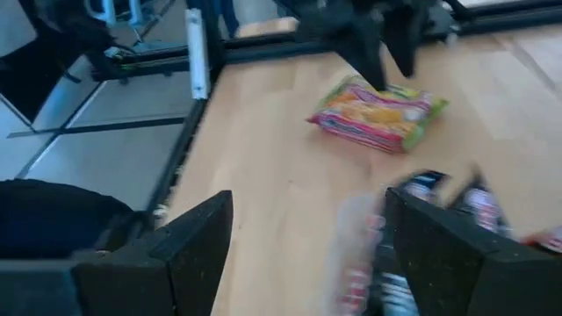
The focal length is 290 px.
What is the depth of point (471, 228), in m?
0.072
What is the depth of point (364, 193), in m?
0.300
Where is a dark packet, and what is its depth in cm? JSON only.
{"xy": [391, 302], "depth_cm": 11.8}
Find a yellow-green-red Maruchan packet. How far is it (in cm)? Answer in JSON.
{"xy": [383, 118], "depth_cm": 32.6}
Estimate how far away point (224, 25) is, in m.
0.539
